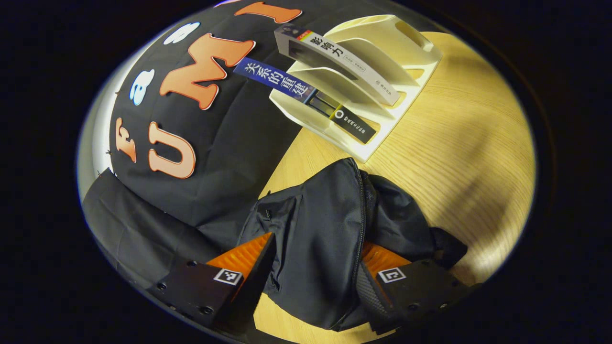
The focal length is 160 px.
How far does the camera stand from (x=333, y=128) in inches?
13.76

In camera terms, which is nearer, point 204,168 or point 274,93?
point 274,93

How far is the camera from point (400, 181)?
6.23 inches

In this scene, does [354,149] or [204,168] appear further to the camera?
[204,168]

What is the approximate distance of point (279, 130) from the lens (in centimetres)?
65.7

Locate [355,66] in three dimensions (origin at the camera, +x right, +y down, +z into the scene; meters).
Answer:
(0.075, -0.185, 0.162)

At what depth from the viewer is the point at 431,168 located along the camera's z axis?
0.127m

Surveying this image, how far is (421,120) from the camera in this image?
0.499ft

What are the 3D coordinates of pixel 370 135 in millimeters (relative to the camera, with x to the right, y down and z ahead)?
(110, -77, 231)

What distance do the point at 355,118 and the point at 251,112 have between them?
19.59 inches

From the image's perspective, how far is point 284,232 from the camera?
25.8 centimetres

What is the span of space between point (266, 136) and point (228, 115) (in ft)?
0.667

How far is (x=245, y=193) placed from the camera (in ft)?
2.680

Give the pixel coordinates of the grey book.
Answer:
(344,60)

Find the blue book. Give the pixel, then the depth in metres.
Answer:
(287, 83), 0.173 metres

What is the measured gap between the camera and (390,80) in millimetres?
198

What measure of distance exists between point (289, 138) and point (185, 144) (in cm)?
51.2

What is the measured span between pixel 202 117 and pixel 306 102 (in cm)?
55.2

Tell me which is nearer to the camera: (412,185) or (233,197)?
(412,185)
